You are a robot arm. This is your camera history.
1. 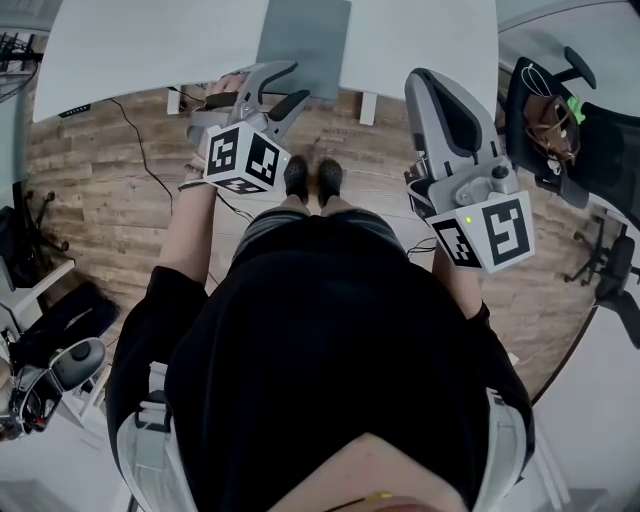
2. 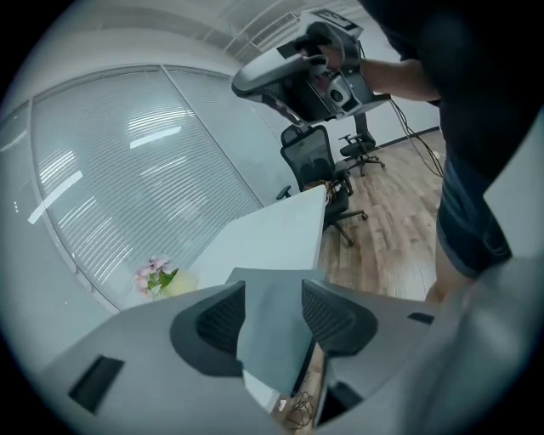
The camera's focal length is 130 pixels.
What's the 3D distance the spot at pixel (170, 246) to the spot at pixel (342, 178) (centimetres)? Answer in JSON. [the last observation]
{"answer_cm": 130.3}
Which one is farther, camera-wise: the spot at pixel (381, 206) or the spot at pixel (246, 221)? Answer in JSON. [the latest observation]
{"answer": "spot at pixel (381, 206)"}
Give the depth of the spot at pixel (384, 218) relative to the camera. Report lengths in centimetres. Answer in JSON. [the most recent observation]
{"answer_cm": 96.0}
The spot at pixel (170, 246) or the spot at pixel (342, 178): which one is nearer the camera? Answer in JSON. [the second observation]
{"answer": "spot at pixel (170, 246)"}
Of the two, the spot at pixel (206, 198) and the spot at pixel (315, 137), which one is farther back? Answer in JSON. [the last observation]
{"answer": "spot at pixel (315, 137)"}
